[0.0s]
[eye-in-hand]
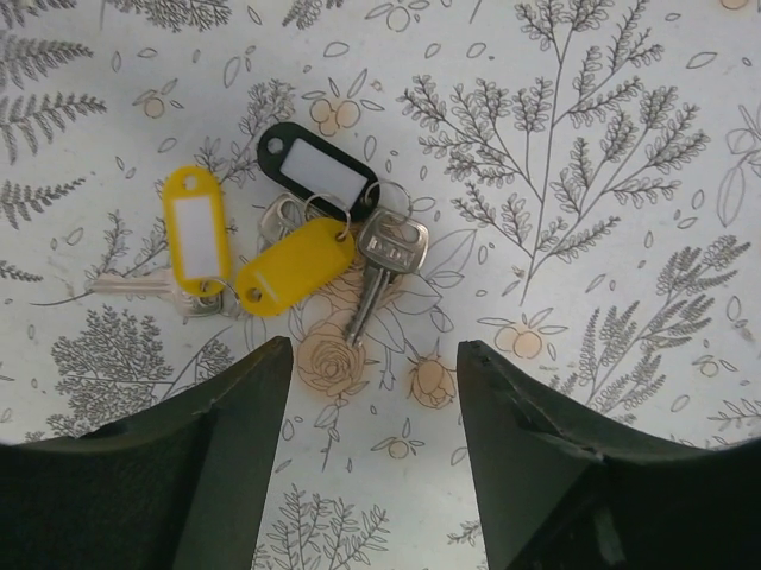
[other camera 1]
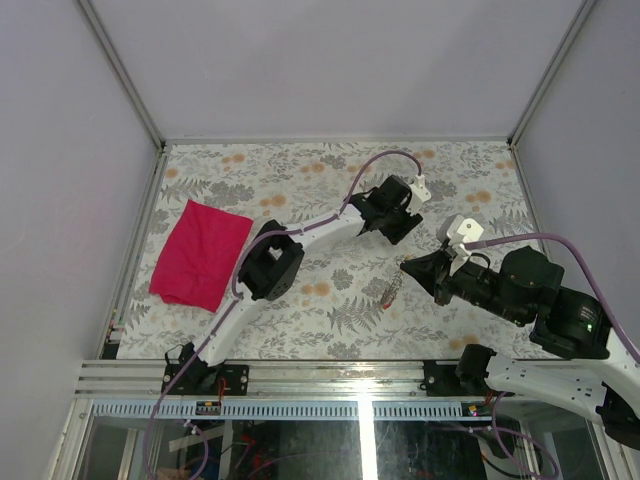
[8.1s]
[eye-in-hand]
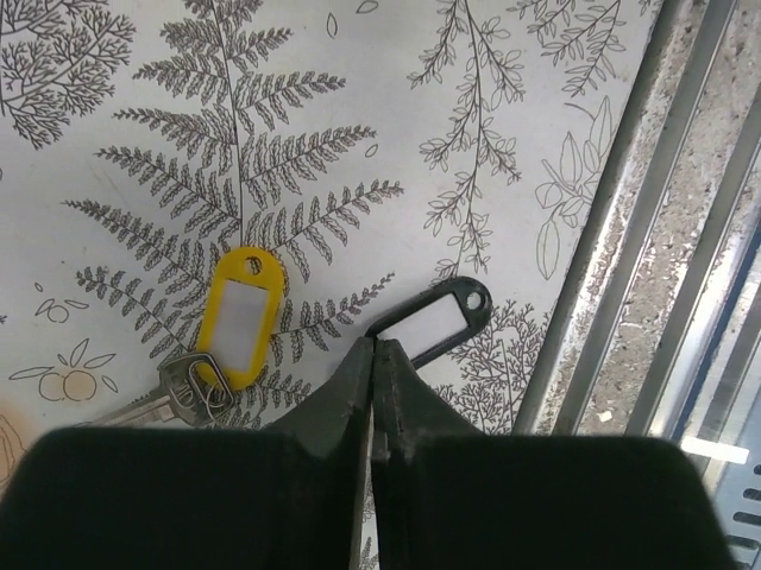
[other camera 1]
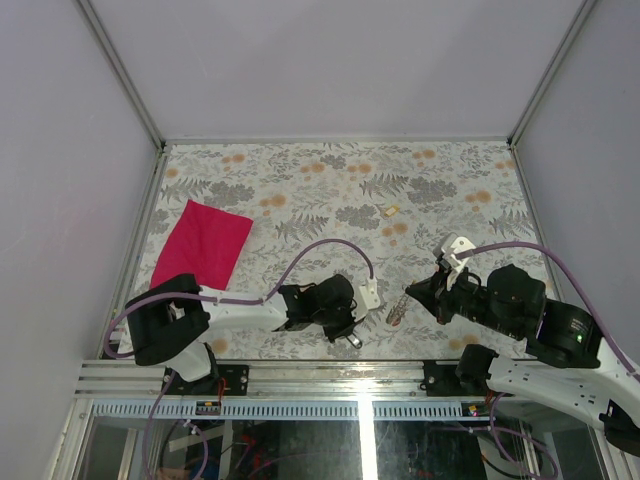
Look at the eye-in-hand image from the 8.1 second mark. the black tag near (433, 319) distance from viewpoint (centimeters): 16.0
